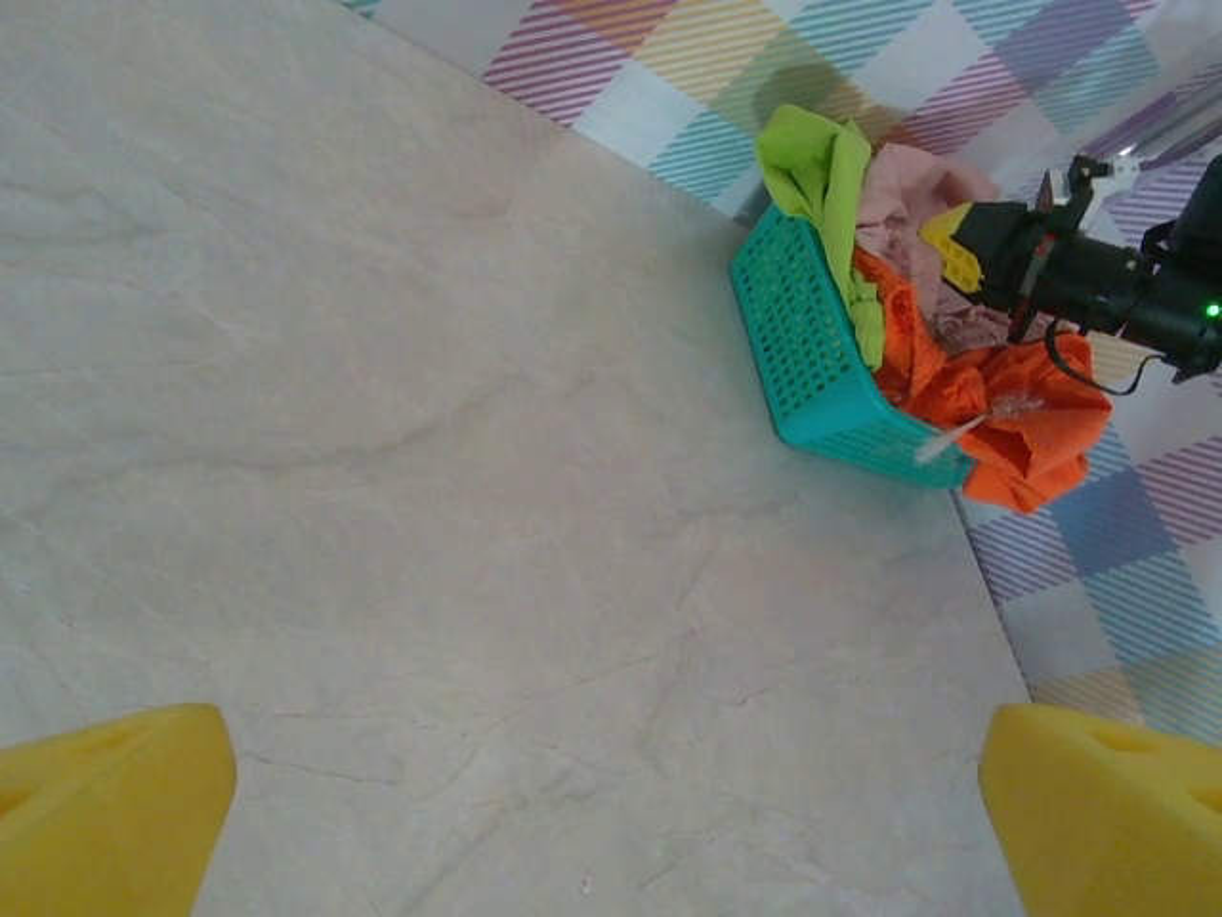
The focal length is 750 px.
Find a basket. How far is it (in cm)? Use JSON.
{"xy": [829, 409], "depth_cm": 56.9}
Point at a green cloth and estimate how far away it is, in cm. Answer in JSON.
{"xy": [812, 157], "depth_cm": 55.9}
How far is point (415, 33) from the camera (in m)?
0.520
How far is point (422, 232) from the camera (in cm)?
45.1
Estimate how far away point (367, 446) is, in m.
0.362
